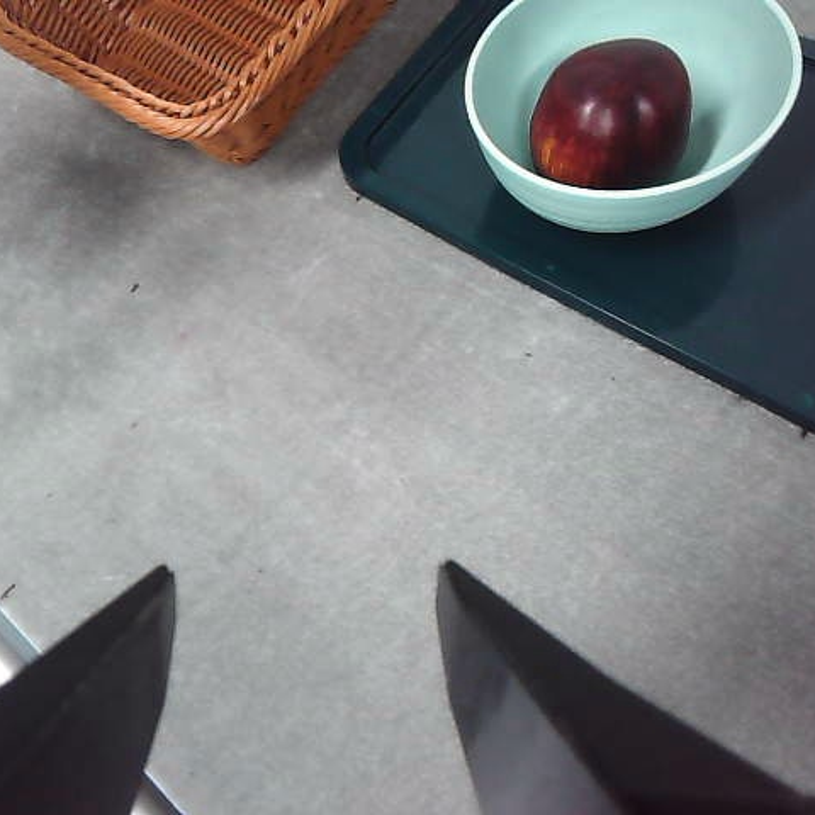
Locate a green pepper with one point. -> I can't answer that: there isn't a green pepper in the photo.
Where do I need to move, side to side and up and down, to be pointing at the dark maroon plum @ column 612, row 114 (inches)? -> Right 4.7 in, then up 2.7 in
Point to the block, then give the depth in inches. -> No block in view, so I can't say.
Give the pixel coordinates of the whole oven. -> I can't spot any whole oven.
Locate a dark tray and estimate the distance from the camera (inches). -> column 561, row 274, 13.0 in
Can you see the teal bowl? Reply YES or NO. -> YES
